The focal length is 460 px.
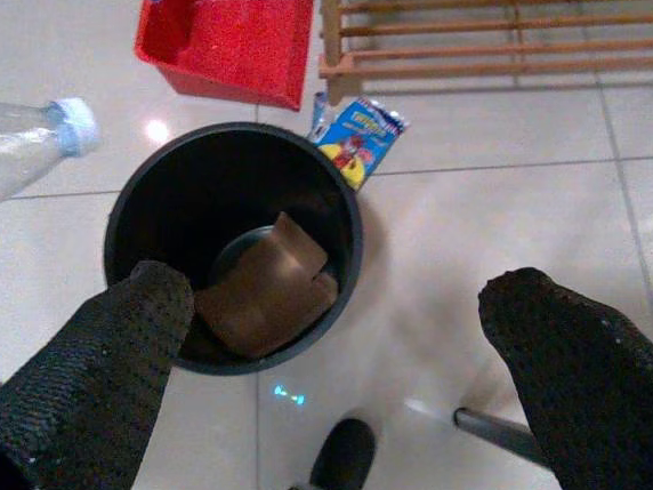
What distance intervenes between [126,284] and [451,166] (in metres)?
0.696

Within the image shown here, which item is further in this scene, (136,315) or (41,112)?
(41,112)

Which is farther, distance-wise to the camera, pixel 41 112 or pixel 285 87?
pixel 285 87

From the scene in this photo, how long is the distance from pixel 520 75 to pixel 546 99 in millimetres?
59

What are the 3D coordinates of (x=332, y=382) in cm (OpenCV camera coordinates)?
(0.8, 19.6, 65.7)

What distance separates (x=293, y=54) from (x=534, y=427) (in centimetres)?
80.1

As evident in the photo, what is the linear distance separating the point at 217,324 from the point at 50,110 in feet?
1.417

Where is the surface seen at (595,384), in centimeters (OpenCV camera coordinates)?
(4.2, 2.2, 7.2)

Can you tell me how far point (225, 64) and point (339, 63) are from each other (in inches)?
9.34

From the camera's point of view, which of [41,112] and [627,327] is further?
[41,112]

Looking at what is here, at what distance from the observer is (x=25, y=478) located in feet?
0.173

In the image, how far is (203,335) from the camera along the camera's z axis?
1.968ft

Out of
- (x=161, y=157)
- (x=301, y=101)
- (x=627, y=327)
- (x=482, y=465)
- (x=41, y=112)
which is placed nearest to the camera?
(x=627, y=327)

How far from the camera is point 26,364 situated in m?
0.064

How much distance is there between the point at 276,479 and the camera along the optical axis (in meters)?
0.631

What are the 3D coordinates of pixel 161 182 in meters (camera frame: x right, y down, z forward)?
(-0.185, -0.070, 0.505)

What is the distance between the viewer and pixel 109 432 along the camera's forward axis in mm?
65

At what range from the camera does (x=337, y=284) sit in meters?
0.661

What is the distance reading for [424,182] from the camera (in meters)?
0.725

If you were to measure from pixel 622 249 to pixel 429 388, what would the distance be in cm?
35.2

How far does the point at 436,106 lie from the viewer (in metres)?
0.756

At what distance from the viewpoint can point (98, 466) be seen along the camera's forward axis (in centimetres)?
6.2

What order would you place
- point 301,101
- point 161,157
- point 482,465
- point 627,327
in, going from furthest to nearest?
point 301,101
point 482,465
point 161,157
point 627,327
